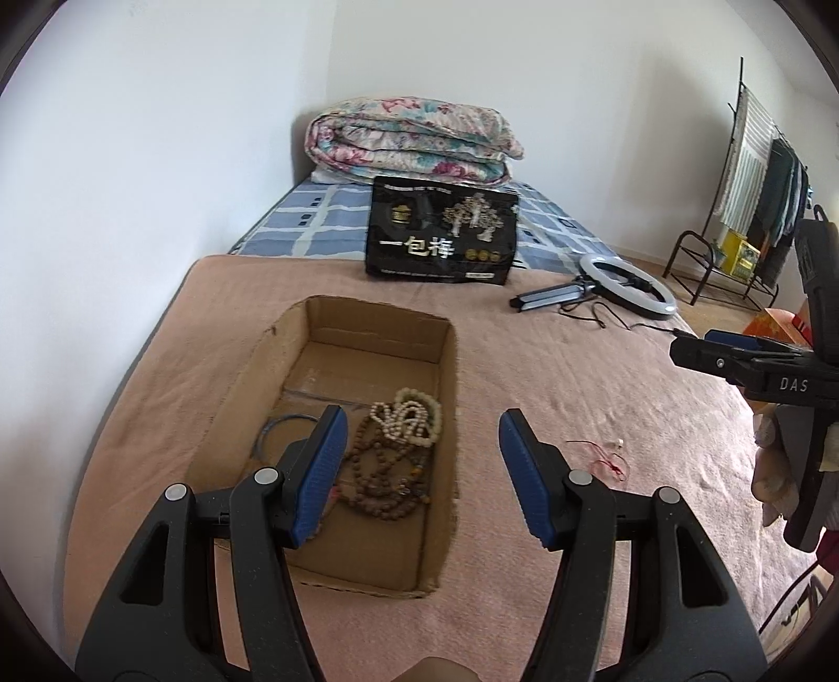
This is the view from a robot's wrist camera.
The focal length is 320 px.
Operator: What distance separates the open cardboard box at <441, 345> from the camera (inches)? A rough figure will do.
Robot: 14in
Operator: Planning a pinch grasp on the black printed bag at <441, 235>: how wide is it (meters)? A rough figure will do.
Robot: 0.15m
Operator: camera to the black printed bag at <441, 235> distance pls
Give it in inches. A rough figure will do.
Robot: 19in
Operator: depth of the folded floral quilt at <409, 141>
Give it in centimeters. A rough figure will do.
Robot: 94cm
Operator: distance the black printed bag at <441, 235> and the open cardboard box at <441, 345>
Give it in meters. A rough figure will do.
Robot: 0.21m
